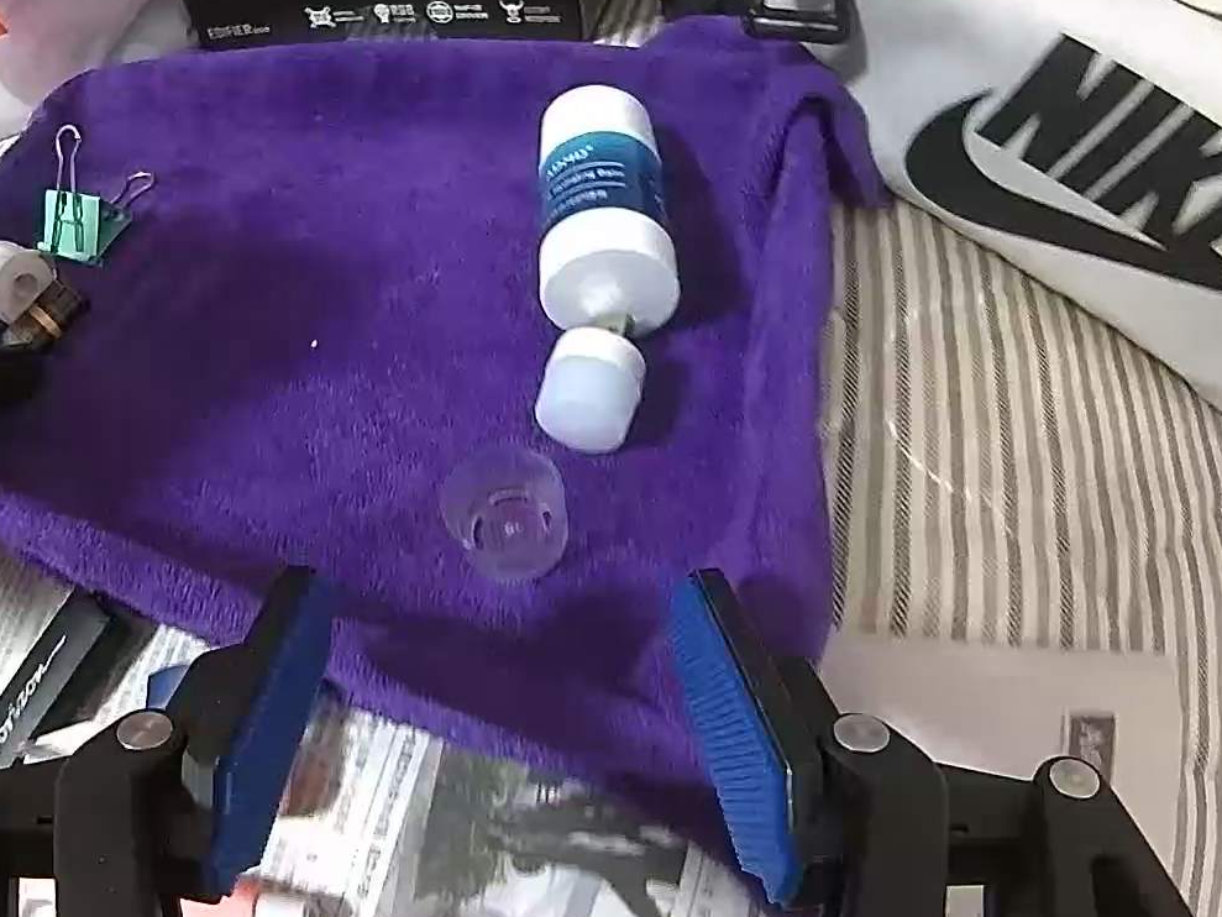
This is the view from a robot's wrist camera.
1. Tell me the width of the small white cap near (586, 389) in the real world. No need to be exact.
1 inch
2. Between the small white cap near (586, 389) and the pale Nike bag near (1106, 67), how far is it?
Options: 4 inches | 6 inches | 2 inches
6 inches
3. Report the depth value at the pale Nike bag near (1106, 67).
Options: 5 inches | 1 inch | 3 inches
5 inches
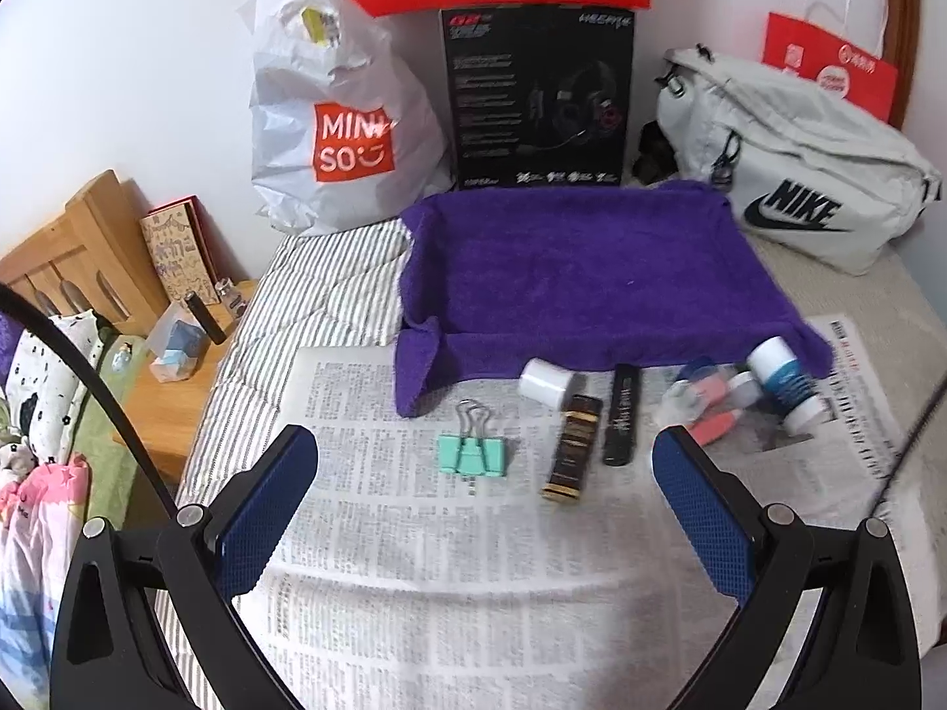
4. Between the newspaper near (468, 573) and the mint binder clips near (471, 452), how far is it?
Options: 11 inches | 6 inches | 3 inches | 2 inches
3 inches
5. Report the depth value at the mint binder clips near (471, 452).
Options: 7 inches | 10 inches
10 inches
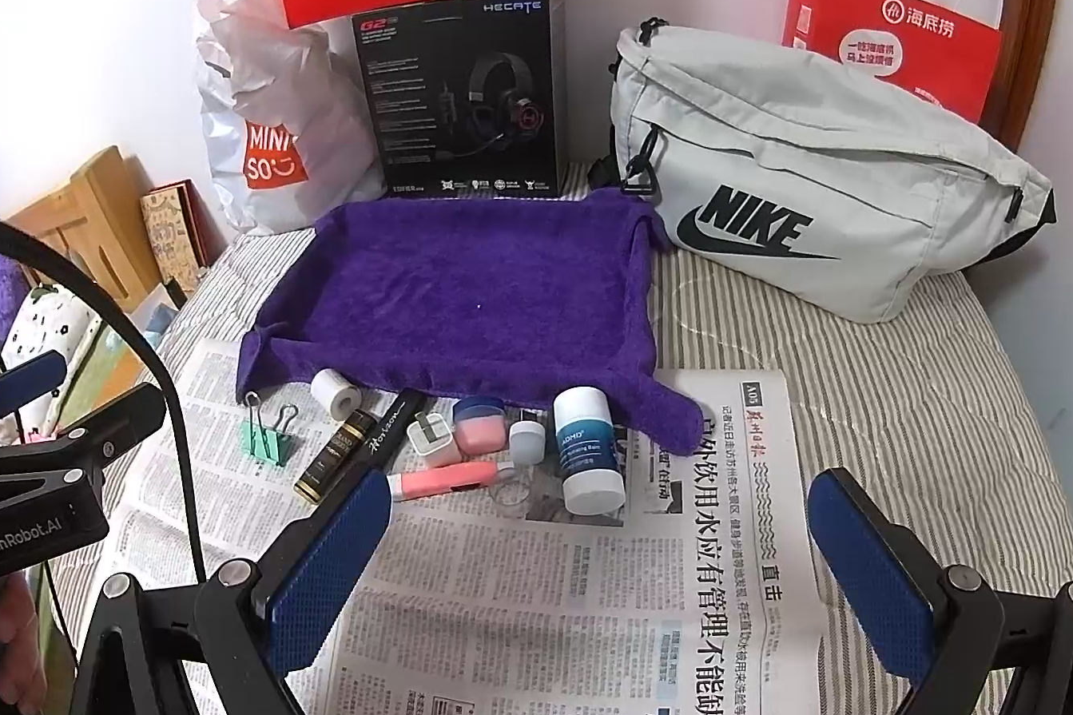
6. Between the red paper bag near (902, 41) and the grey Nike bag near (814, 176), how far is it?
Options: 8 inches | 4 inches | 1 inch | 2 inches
8 inches
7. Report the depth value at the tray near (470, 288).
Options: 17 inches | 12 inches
17 inches
